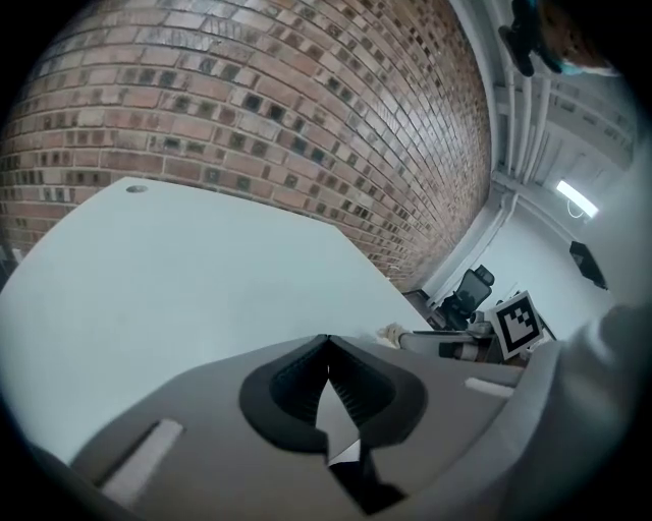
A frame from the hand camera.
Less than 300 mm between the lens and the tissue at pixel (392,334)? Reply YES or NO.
YES
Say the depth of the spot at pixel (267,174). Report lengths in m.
0.451 m
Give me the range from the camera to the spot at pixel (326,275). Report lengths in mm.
347 mm
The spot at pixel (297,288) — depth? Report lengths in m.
0.270 m
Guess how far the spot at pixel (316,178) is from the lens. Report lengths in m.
0.539 m
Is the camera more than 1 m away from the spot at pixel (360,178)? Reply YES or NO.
NO
